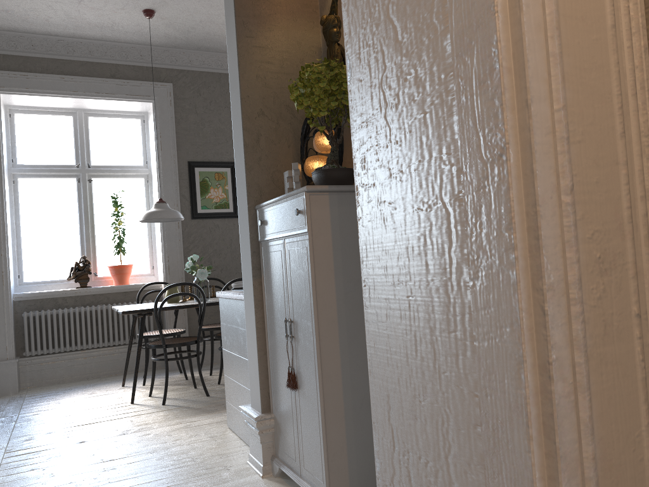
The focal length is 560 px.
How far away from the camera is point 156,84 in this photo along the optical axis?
5.81m

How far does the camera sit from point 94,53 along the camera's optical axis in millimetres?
5576

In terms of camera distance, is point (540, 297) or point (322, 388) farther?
point (322, 388)

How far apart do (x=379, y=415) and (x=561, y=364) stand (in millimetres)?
384

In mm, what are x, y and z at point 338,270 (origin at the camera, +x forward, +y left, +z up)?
(2202, 42, -106)

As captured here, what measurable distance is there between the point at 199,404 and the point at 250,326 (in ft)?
5.70

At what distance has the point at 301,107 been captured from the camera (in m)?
2.28

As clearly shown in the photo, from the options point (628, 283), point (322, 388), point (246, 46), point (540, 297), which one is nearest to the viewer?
point (540, 297)

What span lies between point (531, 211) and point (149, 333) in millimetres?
5213

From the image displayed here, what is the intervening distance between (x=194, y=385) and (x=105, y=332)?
143 centimetres

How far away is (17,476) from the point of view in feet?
9.55

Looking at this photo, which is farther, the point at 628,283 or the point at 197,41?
the point at 197,41

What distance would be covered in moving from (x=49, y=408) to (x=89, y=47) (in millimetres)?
3416

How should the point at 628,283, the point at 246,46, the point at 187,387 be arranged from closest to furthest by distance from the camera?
the point at 628,283 → the point at 246,46 → the point at 187,387

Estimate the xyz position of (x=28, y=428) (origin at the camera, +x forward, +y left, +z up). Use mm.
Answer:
(3862, 2205, -1271)

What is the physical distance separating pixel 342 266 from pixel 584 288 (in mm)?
1615

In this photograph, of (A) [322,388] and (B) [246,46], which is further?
(B) [246,46]

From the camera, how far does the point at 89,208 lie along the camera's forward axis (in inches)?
230

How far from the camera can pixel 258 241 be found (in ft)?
8.97

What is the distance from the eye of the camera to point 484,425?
679 millimetres

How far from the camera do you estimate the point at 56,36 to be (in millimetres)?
5293

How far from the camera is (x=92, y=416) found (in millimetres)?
4050

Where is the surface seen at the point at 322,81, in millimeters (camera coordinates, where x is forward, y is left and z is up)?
(2248, 106, 648)
